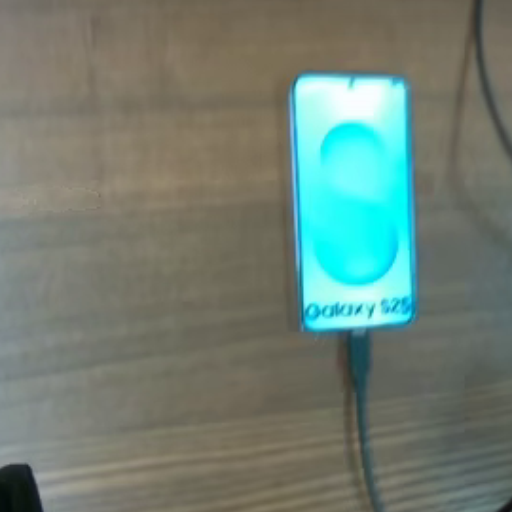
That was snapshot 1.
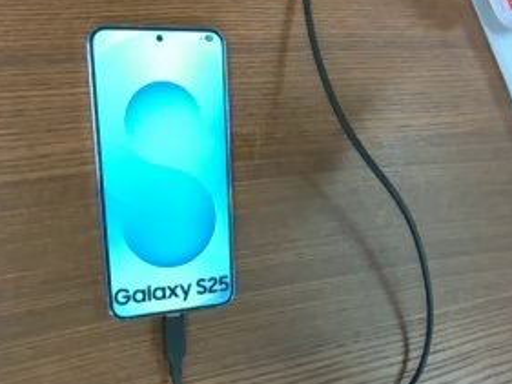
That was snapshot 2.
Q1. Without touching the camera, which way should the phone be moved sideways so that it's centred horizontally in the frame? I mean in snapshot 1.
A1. Left

